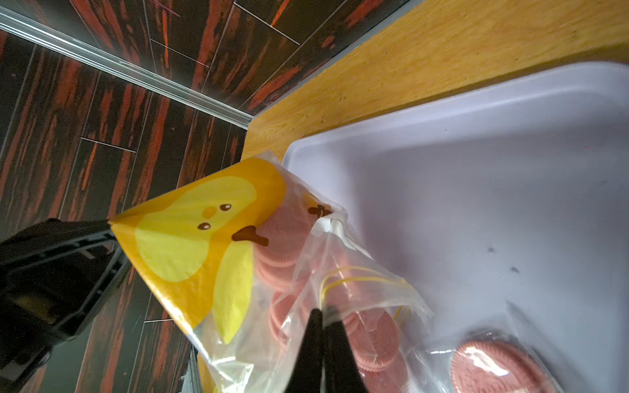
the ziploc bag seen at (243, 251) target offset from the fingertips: 2 inches left; 0 inches up; 2 inches forward.
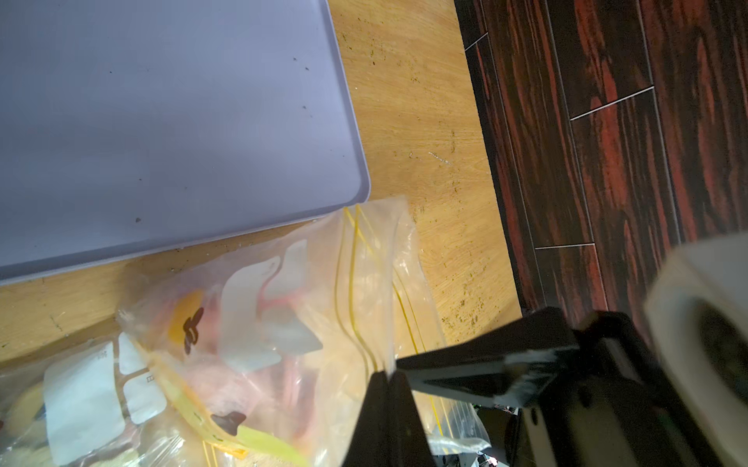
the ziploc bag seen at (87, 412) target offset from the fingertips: 7 inches left; 3 inches down; 1 inch forward.
